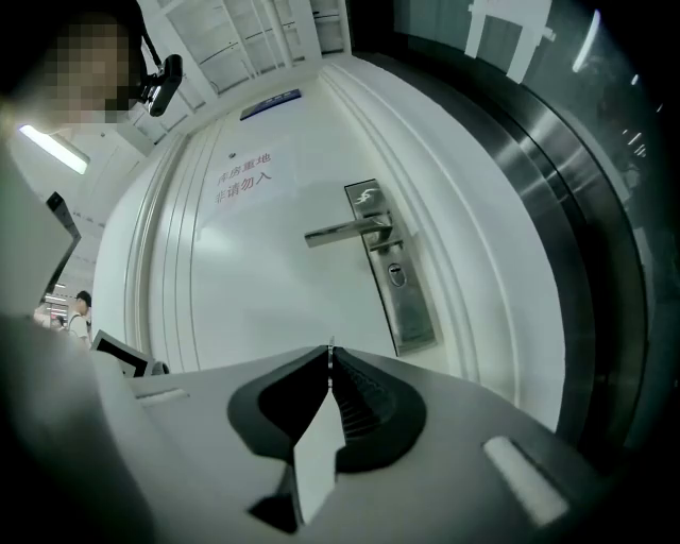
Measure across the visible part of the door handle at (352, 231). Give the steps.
True size ≈ 12.6 cm
Edges: (305, 239), (392, 225)
Apparent size = sqrt((392 - 305)^2 + (239 - 225)^2) = 88 px
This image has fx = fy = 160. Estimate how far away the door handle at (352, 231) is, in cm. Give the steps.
Depth = focal length * true size / apparent size = 160 * 12.6 / 88 = 22.9 cm
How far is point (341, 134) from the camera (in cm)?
35.7
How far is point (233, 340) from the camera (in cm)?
27.1
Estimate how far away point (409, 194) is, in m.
0.26
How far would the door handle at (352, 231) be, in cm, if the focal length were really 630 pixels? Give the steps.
Depth = focal length * true size / apparent size = 630 * 12.6 / 88 = 90.2 cm
